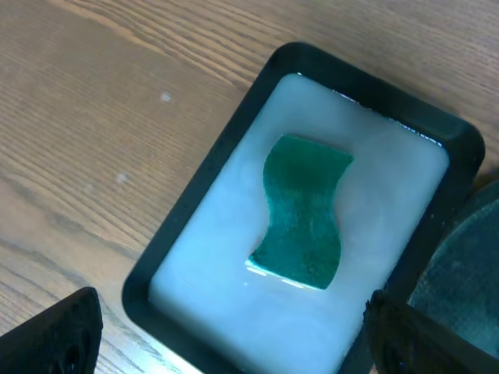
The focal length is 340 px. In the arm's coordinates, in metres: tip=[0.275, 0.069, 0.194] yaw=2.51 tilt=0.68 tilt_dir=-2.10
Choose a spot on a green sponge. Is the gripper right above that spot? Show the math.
Green sponge: at (296, 254)
Spot straight below the gripper: (250, 277)
Offset right in the image ≈ 0.036 m
Offset up in the image ≈ 0.019 m
Image right, in the arm's axes = (cos(yaw), sin(yaw)) = (cos(2.51), sin(2.51)) = (-0.807, 0.590)
Image up, in the arm's axes = (-sin(yaw), cos(yaw)) = (-0.590, -0.807)
Move = offset right * image right + offset up * image up = 0.036 * (-0.807, 0.590) + 0.019 * (-0.590, -0.807) = (-0.040, 0.006) m
Goal = tip + move = (0.275, 0.069) + (-0.040, 0.006) = (0.235, 0.075) m
Distance to move = sqrt((-0.040)^2 + 0.006^2) = 0.040 m
Lined up (within 0.02 m)? 0.040 >= 0.02, so no
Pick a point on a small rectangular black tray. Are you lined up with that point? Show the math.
Small rectangular black tray: at (298, 57)
Spot straight below the gripper: (250, 277)
Offset right in the image ≈ 0.043 m
Offset up in the image ≈ 0.188 m
Image right, in the arm's axes = (cos(yaw), sin(yaw)) = (cos(2.51), sin(2.51)) = (-0.807, 0.590)
Image up, in the arm's axes = (-sin(yaw), cos(yaw)) = (-0.590, -0.807)
Move = offset right * image right + offset up * image up = 0.043 * (-0.807, 0.590) + 0.188 * (-0.590, -0.807) = (-0.146, -0.126) m
Goal = tip + move = (0.275, 0.069) + (-0.146, -0.126) = (0.129, -0.057) m
Distance to move = sqrt((-0.146)^2 + (-0.126)^2) = 0.193 m
Lined up (within 0.02 m)? 0.193 >= 0.02, so no
